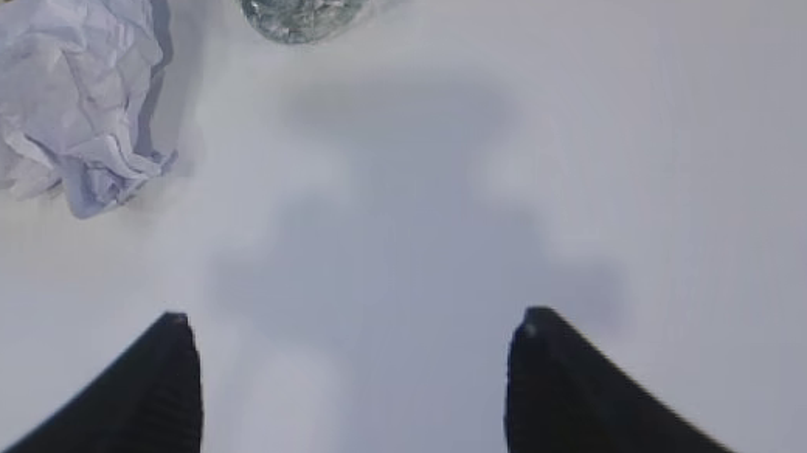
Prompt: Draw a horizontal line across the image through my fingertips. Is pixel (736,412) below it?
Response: Yes.

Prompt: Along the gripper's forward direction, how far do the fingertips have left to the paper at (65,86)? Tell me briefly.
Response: Around 8.2 inches forward.

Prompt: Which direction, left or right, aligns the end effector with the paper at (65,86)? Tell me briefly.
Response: Should be left.

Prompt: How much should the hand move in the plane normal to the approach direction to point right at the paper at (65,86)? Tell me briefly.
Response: The gripper should go 4.5 inches left and 1.0 inches down.

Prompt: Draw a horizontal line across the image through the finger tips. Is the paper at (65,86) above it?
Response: Yes.

